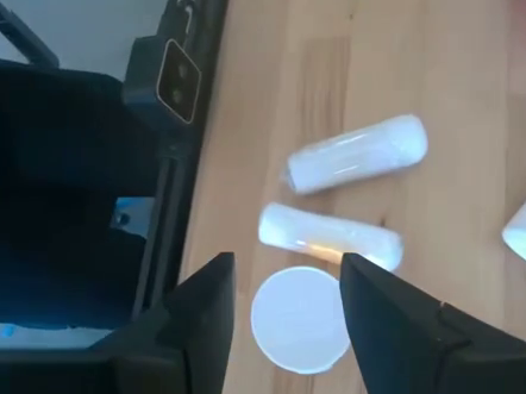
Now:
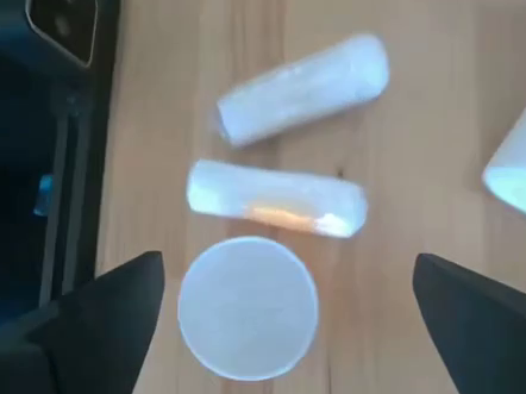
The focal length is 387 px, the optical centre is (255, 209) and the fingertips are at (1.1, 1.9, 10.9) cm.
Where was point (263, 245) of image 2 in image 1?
[317, 275]
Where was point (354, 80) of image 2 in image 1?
[396, 151]
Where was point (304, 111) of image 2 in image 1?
[355, 172]
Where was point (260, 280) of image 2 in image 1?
[312, 299]
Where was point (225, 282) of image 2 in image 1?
[288, 299]
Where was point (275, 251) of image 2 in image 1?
[325, 280]
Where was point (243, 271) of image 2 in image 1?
[301, 292]
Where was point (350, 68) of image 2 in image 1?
[392, 142]
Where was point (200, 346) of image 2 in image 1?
[265, 343]
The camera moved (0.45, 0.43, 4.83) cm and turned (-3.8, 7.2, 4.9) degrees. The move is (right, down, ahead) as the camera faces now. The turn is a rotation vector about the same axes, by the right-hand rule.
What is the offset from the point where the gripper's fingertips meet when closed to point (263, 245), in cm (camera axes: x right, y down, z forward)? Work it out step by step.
In image 1: (317, 275)
Lens distortion: small
Without the rotation = (317, 275) rotated by (3.8, -7.2, -4.9) degrees = (272, 245)
Disparity in x = 272 - 263 = 9 px, too small to triangulate
Estimated depth ≈ 11.5 cm
Right of the camera = (x - centre x) · depth / focal length = (263 - 255) · 11.5 / 387 = 0.2 cm
Down from the camera = (y - centre y) · depth / focal length = (245 - 209) · 11.5 / 387 = 1.1 cm
Offset = (right, down, depth) - fingertips = (0.2, 1.1, 11.5) - (1.1, 1.9, 10.9) = (-0.9, -0.8, 0.6) cm
Between the fingers? maybe
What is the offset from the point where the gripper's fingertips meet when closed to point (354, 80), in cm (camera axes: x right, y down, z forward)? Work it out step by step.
In image 1: (396, 151)
Lens distortion: small
Without the rotation = (396, 151) rotated by (3.8, -7.2, -4.9) degrees = (338, 117)
Disparity in y = 117 - 80 = 37 px
Pixels from centre = 117 - 209 = -92 px
Depth = (focal length · move down - pixels from centre · move ahead) / disparity = (387 · 0.43 - (-92) · 4.83) / 37 = (166.41 - (-444.36)) / 37 = 610.77 / 37 = 16.5 cm
Right of the camera = (x - centre x) · depth / focal length = (354 - 255) · 16.5 / 387 = 4.2 cm
Down from the camera = (y - centre y) · depth / focal length = (80 - 209) · 16.5 / 387 = -5.5 cm
Offset = (right, down, depth) - fingertips = (4.2, -5.5, 16.5) - (1.1, 1.9, 10.9) = (3.1, -7.4, 5.6) cm
Between the fingers? no
